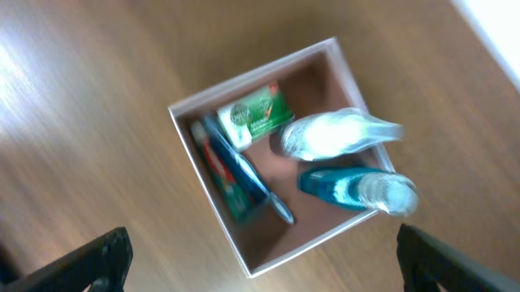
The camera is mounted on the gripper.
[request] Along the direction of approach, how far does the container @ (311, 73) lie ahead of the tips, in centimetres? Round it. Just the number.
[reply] 29
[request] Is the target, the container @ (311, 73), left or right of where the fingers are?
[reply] right
